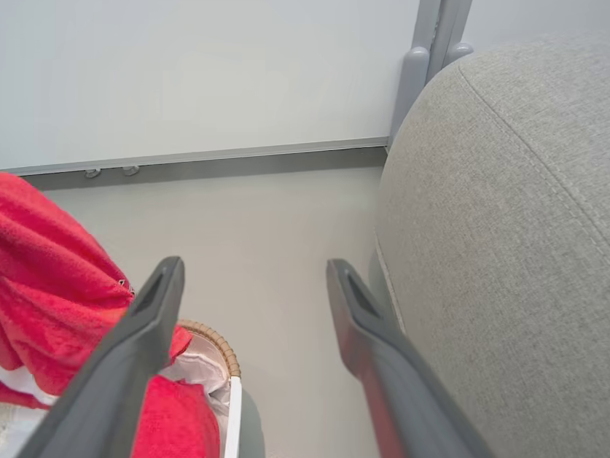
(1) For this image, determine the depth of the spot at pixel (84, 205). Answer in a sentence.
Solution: The depth of the spot at pixel (84, 205) is 73cm.
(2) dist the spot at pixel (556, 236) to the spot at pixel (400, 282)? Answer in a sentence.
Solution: From the spot at pixel (556, 236) to the spot at pixel (400, 282) it is 18cm.
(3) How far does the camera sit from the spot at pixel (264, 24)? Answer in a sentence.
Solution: The camera is separated from the spot at pixel (264, 24) by 59cm.
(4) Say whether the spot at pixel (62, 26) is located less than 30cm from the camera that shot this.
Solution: No.
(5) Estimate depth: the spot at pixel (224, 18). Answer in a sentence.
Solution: The depth at the spot at pixel (224, 18) is 58cm.
